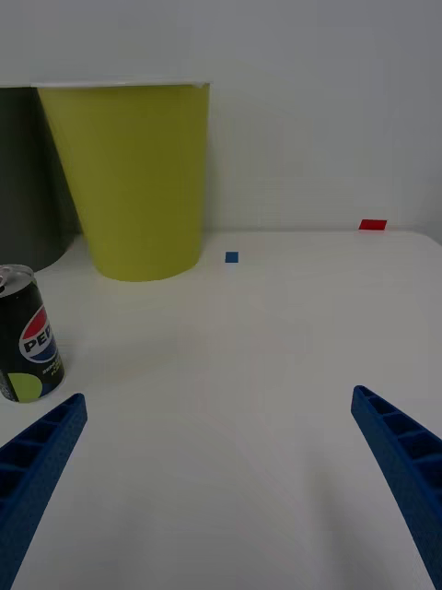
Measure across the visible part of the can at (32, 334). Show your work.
Physical size ≈ 10.8 cm
Opposite edges: (32, 272), (32, 401)
Apparent size = 401 - 272 = 129 px
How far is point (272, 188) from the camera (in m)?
0.596
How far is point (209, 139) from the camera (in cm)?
55.5
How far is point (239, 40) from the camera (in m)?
0.485
